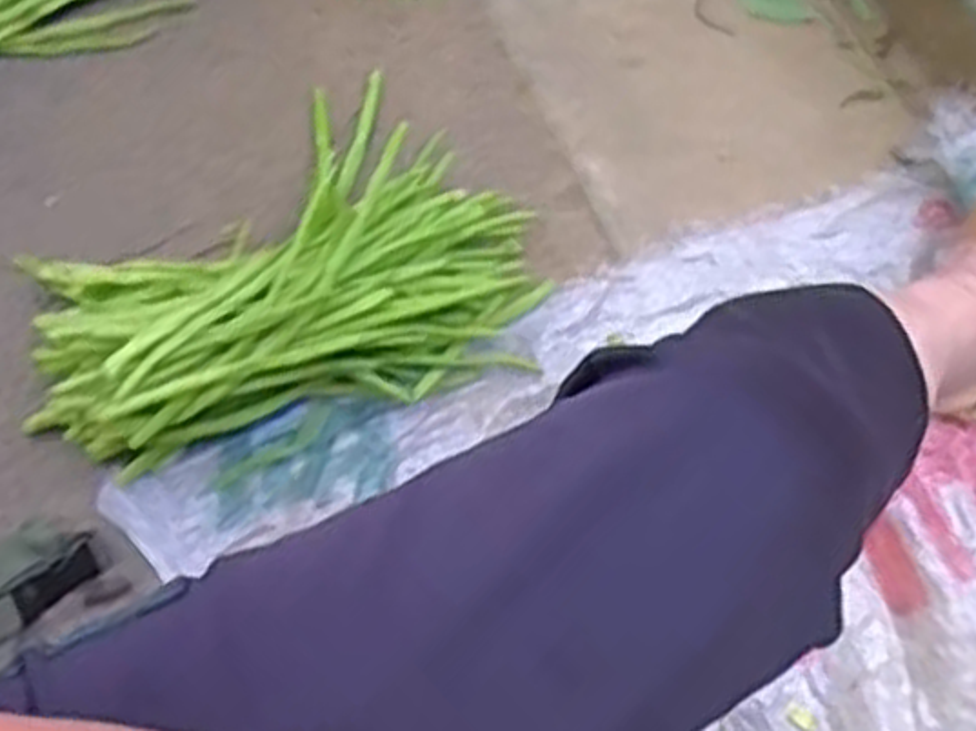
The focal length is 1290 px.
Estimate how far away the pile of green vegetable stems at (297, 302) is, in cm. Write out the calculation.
Edges: (34, 361), (531, 214)
True size ≈ 31.4 cm
Size in pixels = √((531 - 34)² + (361 - 214)²) = 518 px
Depth = focal length · true size / size in pixels = 1290 · 31.4 / 518 = 78.2 cm
